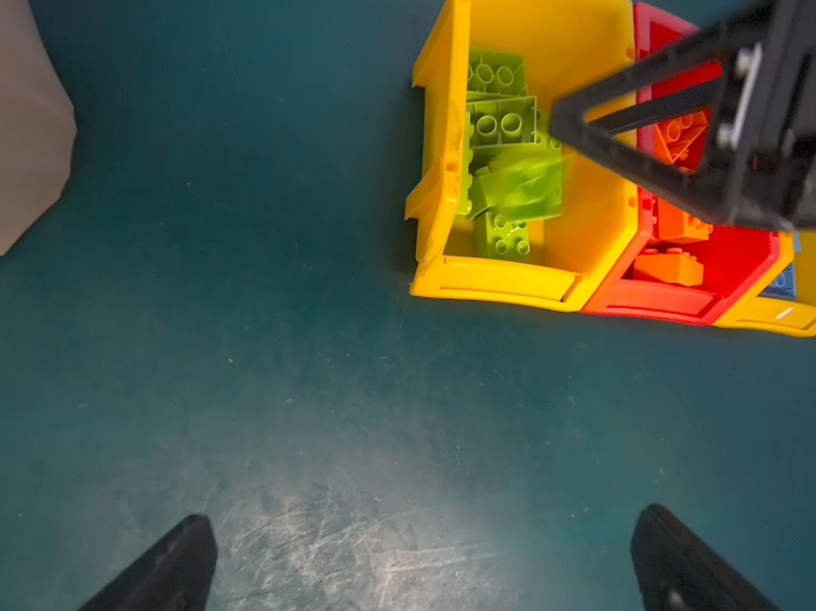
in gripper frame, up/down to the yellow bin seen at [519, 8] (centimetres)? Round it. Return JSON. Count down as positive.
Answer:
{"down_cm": -12}
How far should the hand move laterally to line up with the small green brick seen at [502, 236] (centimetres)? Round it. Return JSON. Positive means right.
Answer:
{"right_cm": 6}
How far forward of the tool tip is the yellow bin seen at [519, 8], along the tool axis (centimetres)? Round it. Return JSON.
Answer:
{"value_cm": 24}
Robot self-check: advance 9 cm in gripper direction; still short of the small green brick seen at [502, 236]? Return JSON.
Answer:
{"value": true}
